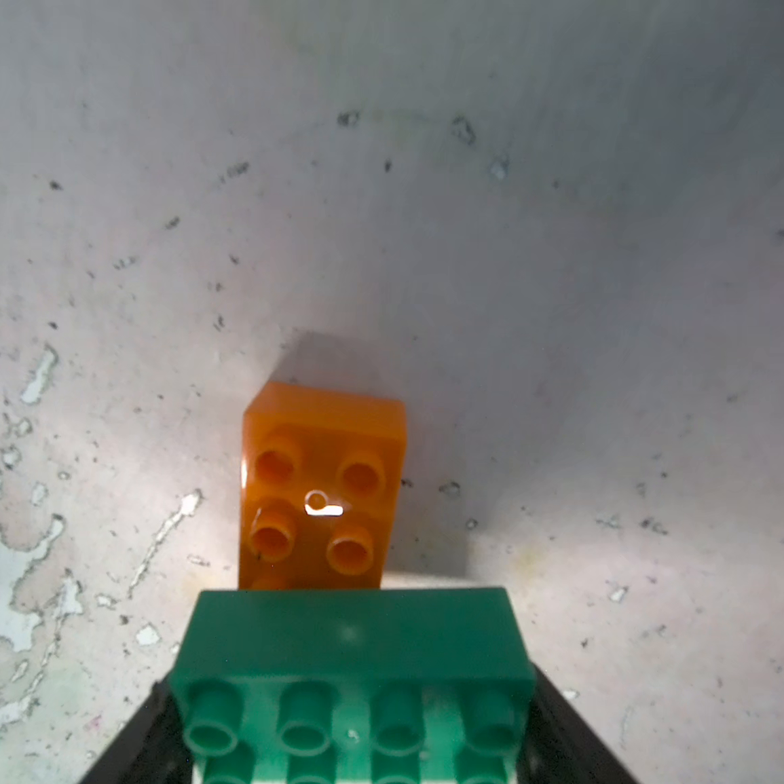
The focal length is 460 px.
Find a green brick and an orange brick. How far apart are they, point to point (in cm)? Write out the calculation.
Green brick: at (328, 688), depth ≈ 7.5 cm
Orange brick: at (324, 445), depth ≈ 8.5 cm
Offset across the image ≈ 3.6 cm
Depth offset = 8.5 - 7.5 = 1.0 cm
Total distance = √(offset across the image² + depth offset²) = √(3.6² + 1.0²) = 3.7 cm
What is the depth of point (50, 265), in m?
0.103
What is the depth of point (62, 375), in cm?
11.2
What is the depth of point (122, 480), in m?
0.121
